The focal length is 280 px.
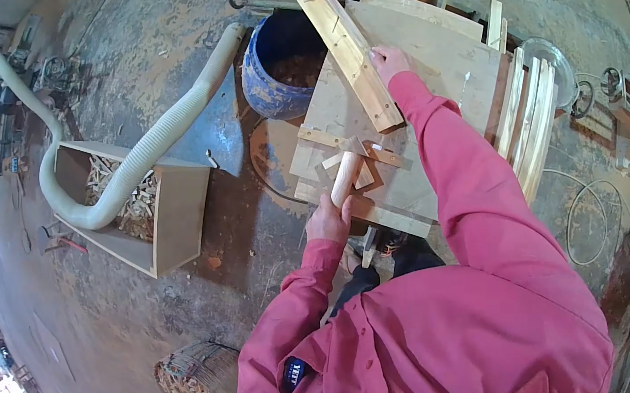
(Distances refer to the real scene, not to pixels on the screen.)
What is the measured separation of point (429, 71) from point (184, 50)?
68.69 inches

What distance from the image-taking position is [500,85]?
52.9 centimetres

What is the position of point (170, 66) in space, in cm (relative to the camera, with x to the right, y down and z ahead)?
(-106.5, -94.8, 162.8)

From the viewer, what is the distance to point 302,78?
1.223 m

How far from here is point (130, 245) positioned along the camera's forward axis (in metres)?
1.401

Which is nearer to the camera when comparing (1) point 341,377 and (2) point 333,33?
(1) point 341,377

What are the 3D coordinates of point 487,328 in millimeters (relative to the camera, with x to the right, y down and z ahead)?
(153, 118, 189)

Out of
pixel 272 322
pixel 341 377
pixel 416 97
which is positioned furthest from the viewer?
pixel 416 97

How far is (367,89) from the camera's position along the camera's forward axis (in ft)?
1.906

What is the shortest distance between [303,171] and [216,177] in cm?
111.5

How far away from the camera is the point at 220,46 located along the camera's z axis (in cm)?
134.6

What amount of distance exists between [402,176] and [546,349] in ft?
1.651

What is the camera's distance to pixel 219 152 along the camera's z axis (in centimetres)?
159.7

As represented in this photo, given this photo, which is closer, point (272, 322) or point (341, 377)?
point (341, 377)

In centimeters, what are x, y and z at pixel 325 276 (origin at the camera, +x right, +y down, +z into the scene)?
(2.0, 15.6, 51.9)

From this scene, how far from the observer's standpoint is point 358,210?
25.34 inches

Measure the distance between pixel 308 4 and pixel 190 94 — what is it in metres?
0.866

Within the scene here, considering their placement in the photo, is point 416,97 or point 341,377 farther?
point 416,97

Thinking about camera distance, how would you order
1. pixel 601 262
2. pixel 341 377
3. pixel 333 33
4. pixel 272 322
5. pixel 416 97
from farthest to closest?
pixel 601 262
pixel 333 33
pixel 416 97
pixel 272 322
pixel 341 377

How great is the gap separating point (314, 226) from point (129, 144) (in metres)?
1.860

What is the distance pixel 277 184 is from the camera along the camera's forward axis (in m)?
1.540

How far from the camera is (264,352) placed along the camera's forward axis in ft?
1.138

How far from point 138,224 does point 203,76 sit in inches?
38.55
